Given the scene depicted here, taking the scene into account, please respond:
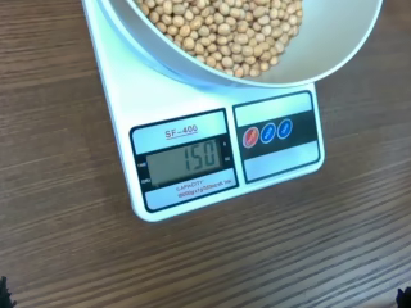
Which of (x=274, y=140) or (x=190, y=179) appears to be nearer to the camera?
(x=190, y=179)

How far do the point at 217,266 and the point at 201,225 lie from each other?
32 millimetres

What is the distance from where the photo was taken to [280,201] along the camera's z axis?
1.043ft

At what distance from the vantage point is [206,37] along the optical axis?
0.241 metres

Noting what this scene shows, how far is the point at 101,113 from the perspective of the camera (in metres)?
0.272

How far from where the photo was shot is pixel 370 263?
1.137ft

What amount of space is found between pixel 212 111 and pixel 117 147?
0.067 metres

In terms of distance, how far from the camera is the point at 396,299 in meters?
0.354

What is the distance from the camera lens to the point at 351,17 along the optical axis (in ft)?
0.790

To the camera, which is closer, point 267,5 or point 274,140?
point 267,5

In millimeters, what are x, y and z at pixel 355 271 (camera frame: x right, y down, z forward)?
(124, 98, 340)

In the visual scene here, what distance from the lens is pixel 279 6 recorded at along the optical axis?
0.263 m

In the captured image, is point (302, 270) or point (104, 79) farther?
point (302, 270)

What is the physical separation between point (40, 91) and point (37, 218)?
0.255ft

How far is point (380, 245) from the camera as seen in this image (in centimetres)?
35.2

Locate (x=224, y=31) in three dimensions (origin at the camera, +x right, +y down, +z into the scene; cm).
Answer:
(1.1, -7.1, 24.4)

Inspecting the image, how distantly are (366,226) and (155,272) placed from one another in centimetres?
18.4
